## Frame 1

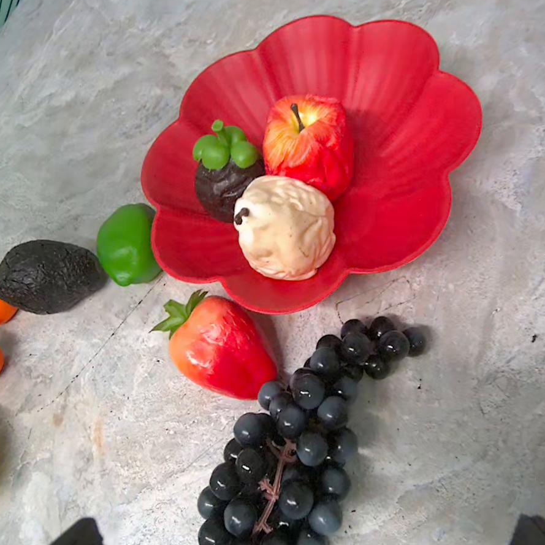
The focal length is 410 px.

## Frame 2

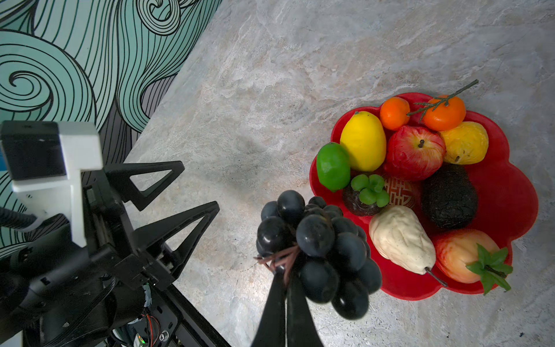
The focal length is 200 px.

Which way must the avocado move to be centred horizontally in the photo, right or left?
left
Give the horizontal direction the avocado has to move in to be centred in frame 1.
right
